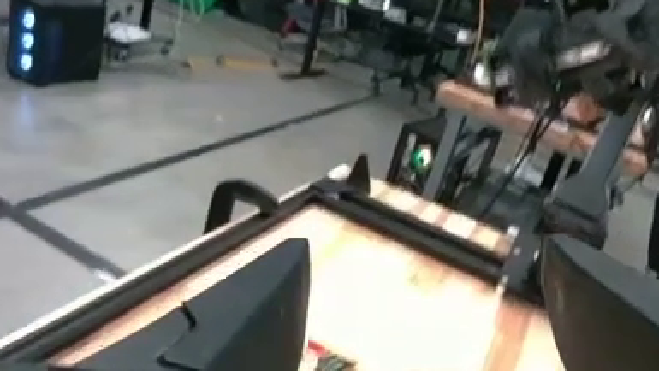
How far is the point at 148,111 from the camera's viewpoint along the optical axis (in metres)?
3.37

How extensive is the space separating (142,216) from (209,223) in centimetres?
162.4

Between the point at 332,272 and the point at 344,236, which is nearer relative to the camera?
the point at 332,272

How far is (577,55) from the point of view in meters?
0.44

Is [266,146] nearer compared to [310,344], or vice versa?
[310,344]

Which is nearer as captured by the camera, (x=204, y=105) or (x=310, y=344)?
(x=310, y=344)

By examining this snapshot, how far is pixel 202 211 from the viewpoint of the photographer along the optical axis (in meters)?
2.47

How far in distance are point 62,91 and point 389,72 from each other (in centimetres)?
287.8

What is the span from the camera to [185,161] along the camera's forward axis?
288.5 cm

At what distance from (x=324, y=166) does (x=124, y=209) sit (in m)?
1.25

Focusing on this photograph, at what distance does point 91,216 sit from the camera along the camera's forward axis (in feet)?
7.31

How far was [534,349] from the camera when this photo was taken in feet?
2.14

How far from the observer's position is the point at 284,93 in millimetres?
4429

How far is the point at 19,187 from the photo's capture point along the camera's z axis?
229.9 cm

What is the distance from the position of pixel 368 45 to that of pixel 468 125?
10.850ft

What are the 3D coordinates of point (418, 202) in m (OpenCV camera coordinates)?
(0.158, 0.030, 0.970)

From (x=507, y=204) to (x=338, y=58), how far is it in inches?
122.69

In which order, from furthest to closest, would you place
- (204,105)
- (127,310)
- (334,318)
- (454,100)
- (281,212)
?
(204,105) > (454,100) > (281,212) > (334,318) > (127,310)

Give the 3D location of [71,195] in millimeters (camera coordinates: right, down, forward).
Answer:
(-1032, 40, 2322)

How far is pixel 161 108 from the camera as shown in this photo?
11.340ft

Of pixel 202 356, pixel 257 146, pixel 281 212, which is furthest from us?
pixel 257 146

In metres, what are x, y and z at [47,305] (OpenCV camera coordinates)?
(-0.841, 0.358, 1.744)

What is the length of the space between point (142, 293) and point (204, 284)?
70mm
